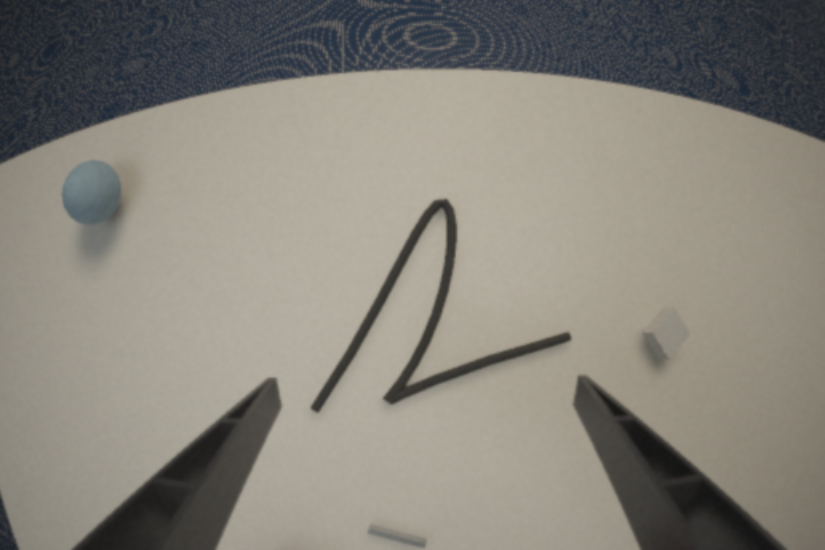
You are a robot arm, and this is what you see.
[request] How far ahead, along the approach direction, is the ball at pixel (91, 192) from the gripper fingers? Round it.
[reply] around 10 centimeters
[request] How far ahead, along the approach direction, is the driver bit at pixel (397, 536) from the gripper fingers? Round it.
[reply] around 7 centimeters
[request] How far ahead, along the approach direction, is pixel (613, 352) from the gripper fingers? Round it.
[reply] around 13 centimeters
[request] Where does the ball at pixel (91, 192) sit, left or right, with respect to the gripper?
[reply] left
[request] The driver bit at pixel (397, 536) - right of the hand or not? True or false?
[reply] false
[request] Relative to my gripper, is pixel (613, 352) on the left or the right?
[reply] right
